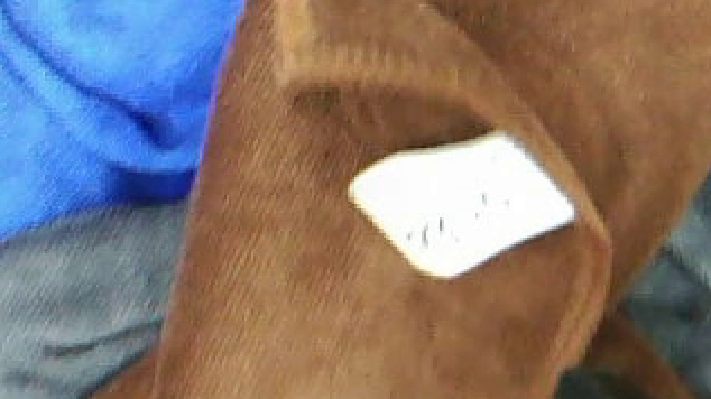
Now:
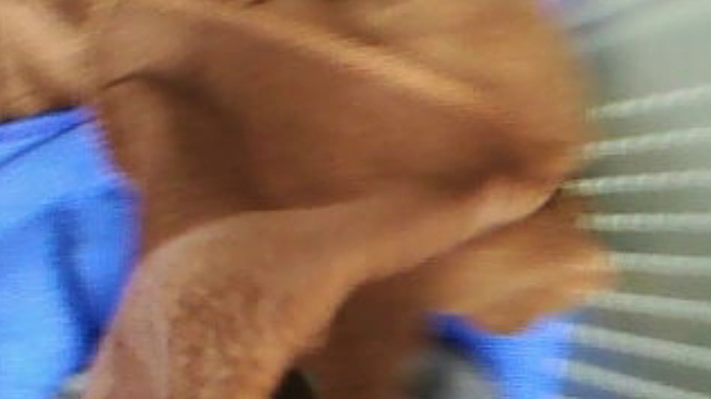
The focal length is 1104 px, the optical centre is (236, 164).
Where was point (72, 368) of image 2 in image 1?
hidden
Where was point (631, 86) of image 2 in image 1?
out of view
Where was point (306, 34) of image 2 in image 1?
out of view
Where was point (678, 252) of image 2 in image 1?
out of view
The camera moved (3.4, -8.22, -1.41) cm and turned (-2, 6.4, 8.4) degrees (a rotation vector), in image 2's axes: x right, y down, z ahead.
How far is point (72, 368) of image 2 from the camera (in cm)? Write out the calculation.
Same point in image 1: hidden, so can't triangulate
Depth by eye ≈ 26.5 cm
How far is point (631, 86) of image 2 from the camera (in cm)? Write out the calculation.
Same point in image 1: out of view, so can't triangulate
Depth by eye ≈ 29.1 cm
